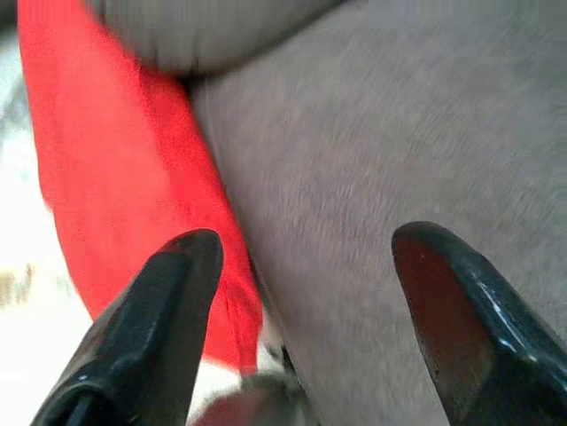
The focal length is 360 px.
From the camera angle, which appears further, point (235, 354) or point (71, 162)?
point (71, 162)

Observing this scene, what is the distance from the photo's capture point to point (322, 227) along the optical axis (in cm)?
24.7

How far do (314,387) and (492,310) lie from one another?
207 mm

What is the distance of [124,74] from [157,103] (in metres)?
0.032

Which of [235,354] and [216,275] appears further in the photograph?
[235,354]

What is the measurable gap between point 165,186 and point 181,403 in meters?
0.197

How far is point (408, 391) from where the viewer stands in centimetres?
21.7

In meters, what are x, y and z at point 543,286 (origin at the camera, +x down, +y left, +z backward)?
(0.043, -0.149, -0.203)

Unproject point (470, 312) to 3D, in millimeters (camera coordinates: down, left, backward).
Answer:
(19, -34, -65)

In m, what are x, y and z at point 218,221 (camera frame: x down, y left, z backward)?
(0.007, 0.046, -0.250)

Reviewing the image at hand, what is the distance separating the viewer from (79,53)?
27.7 centimetres

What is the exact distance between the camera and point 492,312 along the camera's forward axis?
0.062 m

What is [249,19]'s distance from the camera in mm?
240

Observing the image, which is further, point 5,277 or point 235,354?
point 5,277

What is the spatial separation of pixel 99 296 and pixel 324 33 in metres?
0.257

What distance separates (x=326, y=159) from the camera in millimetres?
253

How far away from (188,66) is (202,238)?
20.4 cm

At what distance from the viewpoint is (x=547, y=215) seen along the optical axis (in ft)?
0.691

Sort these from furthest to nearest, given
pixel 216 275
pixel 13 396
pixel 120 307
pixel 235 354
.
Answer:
pixel 13 396 → pixel 235 354 → pixel 216 275 → pixel 120 307

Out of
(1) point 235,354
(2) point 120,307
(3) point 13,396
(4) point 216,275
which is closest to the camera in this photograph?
(2) point 120,307

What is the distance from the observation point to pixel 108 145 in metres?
0.261

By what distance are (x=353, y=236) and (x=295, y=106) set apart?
10.7cm

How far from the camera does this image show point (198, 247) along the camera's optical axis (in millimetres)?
83
